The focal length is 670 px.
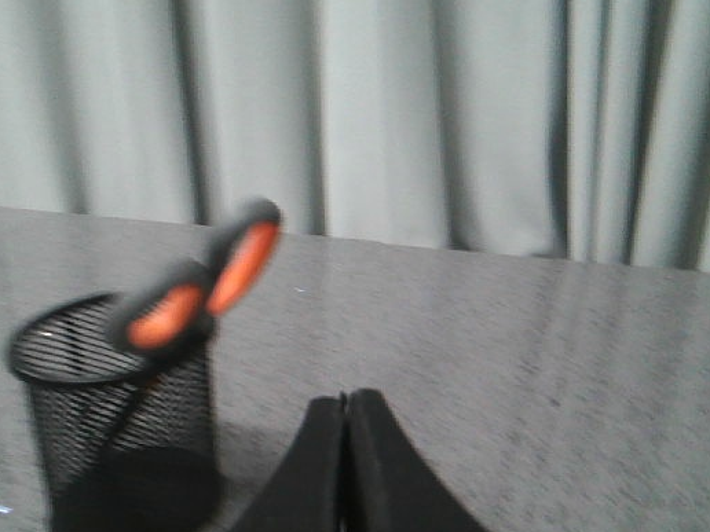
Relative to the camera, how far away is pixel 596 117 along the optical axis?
59.7 cm

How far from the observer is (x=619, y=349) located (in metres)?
0.475

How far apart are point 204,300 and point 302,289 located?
32.8 cm

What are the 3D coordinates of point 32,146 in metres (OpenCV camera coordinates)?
(-0.364, -0.135, 0.763)

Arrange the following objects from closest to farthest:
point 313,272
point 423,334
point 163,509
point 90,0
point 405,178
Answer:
1. point 163,509
2. point 423,334
3. point 313,272
4. point 405,178
5. point 90,0

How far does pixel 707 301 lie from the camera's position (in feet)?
1.789

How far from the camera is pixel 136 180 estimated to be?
73.7cm

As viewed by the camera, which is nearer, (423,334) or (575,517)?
(575,517)

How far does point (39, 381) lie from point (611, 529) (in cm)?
26.1

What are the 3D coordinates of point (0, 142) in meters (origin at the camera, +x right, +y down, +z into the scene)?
(-0.406, -0.142, 0.775)

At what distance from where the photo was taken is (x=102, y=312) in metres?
0.338

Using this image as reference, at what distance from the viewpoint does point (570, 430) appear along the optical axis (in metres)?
0.389

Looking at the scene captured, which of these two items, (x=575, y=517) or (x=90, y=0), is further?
(x=90, y=0)

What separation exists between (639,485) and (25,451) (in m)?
0.327

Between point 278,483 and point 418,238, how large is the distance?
1.945 feet

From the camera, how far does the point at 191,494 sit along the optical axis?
0.311m

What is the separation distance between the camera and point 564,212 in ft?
2.154

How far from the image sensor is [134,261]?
2.082 feet

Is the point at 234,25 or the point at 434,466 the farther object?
the point at 234,25

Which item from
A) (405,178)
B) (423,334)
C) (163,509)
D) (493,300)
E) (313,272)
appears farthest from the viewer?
(405,178)

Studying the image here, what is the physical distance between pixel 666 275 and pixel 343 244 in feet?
0.968

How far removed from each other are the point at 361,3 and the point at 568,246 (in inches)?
11.79

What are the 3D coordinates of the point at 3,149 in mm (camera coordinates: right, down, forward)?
(-404, -135, 777)
